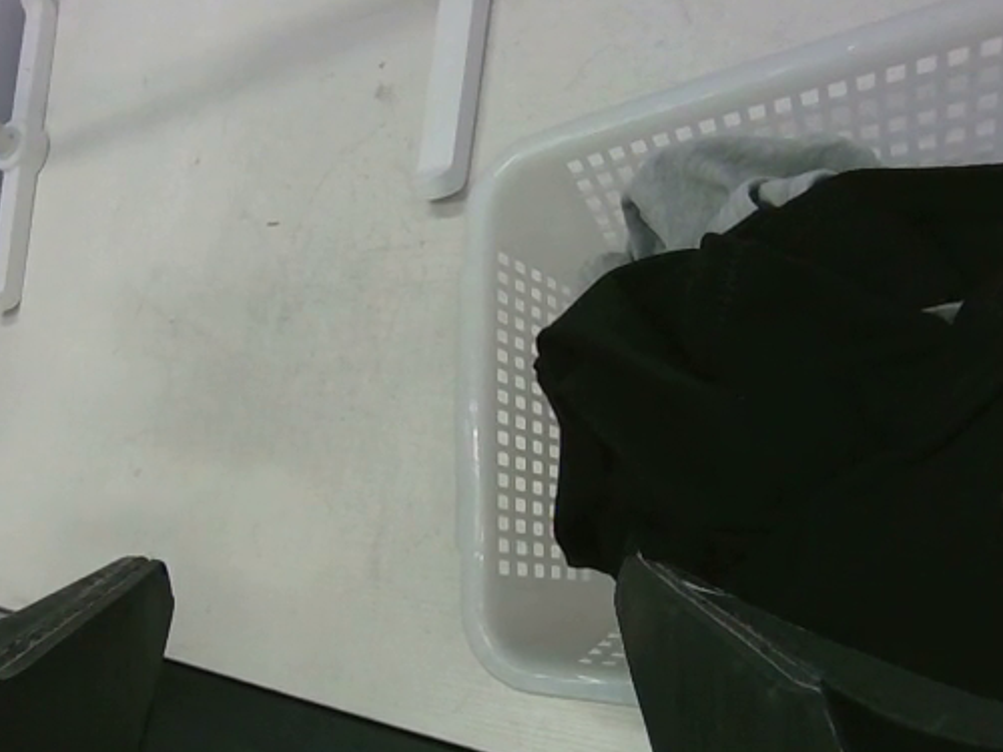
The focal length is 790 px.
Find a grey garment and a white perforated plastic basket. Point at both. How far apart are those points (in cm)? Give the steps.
Grey garment: at (705, 185), depth ≈ 33.7 cm
White perforated plastic basket: at (935, 85), depth ≈ 31.5 cm
Offset across the image ≈ 9.1 cm
Depth offset = 33.7 - 31.5 = 2.2 cm
Distance = √(offset across the image² + depth offset²) = √(9.1² + 2.2²) = 9.4 cm
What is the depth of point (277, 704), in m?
0.539
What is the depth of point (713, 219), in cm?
30.9
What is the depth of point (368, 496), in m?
0.530
